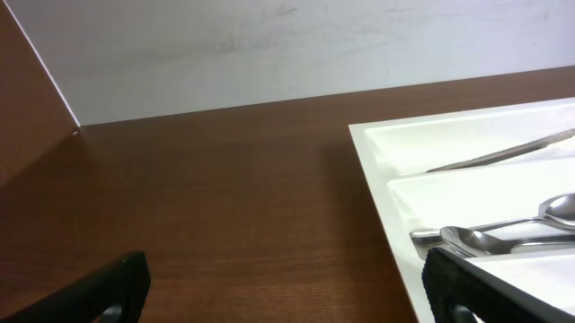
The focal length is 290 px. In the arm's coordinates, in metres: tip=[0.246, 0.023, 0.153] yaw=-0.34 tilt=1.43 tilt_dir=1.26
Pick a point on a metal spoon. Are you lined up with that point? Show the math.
Metal spoon: at (555, 215)
Where the gripper would land if lowered vertically: below the picture
Offset right in the picture ≈ 0.237 m
Offset up in the picture ≈ 0.142 m
Picture right, in the arm's axes = (cos(yaw), sin(yaw)) = (cos(-0.34), sin(-0.34)) = (0.943, -0.333)
Picture up, in the arm's axes = (-sin(yaw), cos(yaw)) = (0.333, 0.943)
Move = offset right × picture right + offset up × picture up = 0.237 × (0.943, -0.333) + 0.142 × (0.333, 0.943) = (0.271, 0.055) m
New position = tip + move = (0.246, 0.023) + (0.271, 0.055) = (0.517, 0.078) m
Length of the move = √(0.271² + 0.055²) = 0.277 m
Lined up (within 0.02 m)? 0.277 ≥ 0.02, so no
